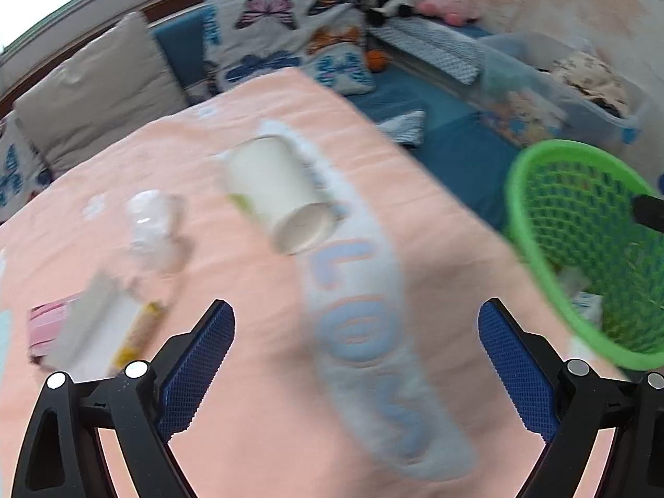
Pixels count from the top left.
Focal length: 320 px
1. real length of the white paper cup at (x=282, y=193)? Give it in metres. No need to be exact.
My estimate is 0.10m.
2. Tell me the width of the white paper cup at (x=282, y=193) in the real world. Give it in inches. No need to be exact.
Close to 2in.
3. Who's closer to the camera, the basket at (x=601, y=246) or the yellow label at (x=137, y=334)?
I'd say the yellow label.
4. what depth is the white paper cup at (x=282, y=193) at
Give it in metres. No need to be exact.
0.23m from the camera.
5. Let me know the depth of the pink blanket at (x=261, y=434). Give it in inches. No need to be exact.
Its depth is about 6in.
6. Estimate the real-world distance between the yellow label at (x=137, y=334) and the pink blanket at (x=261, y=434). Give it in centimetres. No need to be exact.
About 12cm apart.
